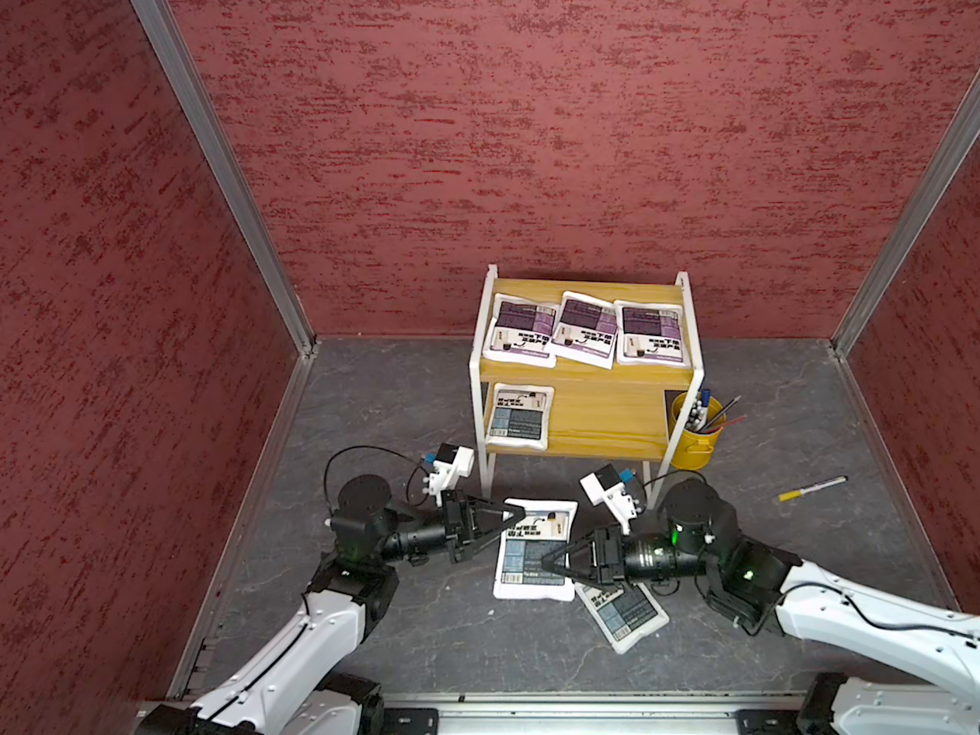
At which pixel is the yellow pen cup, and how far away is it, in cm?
(704, 416), 98.7 cm
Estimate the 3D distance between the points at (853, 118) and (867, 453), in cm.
58.9
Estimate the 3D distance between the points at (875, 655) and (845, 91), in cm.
80.1
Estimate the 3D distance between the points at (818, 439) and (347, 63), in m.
1.027
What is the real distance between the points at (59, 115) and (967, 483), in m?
1.342
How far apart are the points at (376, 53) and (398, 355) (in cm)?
57.4
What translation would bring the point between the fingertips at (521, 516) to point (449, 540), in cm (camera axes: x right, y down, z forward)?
-8.0, 1.2, -7.3
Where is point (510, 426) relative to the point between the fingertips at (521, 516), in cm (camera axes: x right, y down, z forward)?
-2.6, -10.6, 14.9
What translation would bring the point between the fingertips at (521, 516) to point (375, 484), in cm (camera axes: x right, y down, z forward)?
-16.1, -5.5, -9.0
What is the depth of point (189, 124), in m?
0.877
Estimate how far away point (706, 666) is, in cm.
82.2
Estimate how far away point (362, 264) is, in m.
1.122
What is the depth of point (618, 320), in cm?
77.7
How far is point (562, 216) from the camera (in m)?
1.032
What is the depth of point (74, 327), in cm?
65.9
